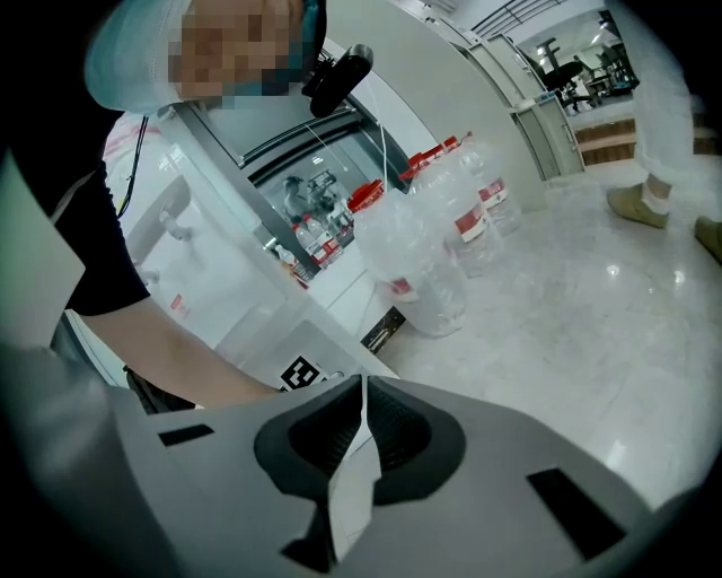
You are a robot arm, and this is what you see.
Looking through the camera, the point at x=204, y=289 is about 0.251 m away.
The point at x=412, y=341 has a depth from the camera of 0.622 m.
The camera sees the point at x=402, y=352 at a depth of 0.612 m.
